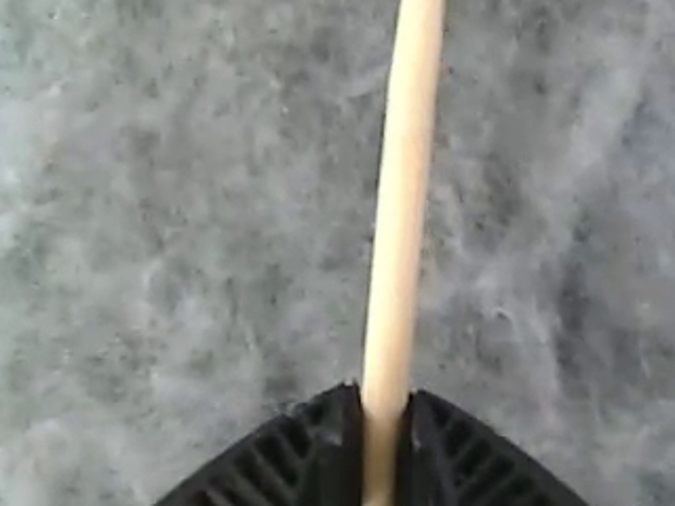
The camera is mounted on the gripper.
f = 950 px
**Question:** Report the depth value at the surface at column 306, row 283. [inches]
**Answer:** 5.7 inches.

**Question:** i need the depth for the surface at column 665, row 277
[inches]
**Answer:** 5.0 inches.

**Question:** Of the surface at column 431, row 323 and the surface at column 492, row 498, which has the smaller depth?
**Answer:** The surface at column 492, row 498.

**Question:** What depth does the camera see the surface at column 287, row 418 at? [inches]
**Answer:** 4.6 inches.

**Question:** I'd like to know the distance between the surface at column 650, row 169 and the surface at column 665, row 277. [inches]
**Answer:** 0.6 inches.

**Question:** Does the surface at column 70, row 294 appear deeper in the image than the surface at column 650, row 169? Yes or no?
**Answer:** Yes.

